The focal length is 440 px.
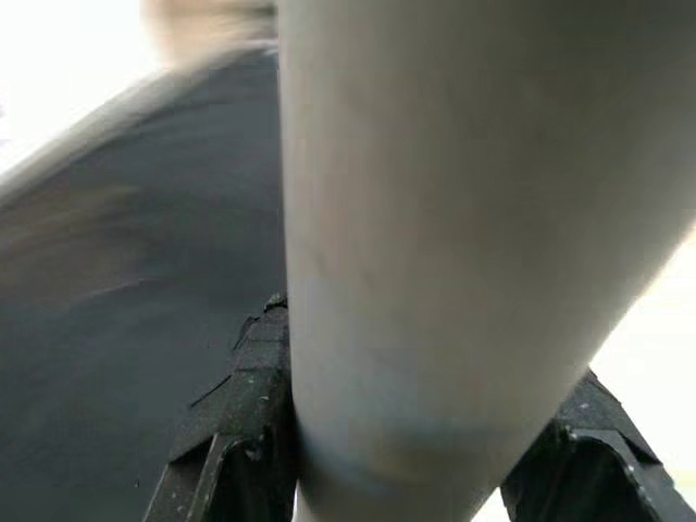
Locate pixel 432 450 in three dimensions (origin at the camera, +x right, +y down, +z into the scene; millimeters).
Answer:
(11, 24, 56)

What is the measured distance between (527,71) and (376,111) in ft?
0.049

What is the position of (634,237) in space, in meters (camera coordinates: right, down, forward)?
(0.033, -0.002, 0.051)

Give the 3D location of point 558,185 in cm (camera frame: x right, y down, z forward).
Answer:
(2.2, -0.8, 4.6)

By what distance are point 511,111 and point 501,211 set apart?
0.010m

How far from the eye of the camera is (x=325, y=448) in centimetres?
6.2

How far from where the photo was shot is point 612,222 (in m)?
0.049

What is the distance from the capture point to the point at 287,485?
0.217 ft

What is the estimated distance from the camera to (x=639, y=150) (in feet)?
0.149

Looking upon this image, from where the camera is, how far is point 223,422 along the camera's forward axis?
0.198 ft

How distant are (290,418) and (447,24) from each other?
54mm

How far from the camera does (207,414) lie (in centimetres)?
6.2

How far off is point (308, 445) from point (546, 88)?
5.5 cm

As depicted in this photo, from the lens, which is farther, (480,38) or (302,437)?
(302,437)

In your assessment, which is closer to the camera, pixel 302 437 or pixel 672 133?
pixel 672 133

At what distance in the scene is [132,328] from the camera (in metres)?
0.234

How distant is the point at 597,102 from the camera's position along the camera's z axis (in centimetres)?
4.3

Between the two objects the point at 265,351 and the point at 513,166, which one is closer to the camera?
the point at 513,166

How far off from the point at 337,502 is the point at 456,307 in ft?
0.121

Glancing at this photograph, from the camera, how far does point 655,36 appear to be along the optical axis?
1.58 inches
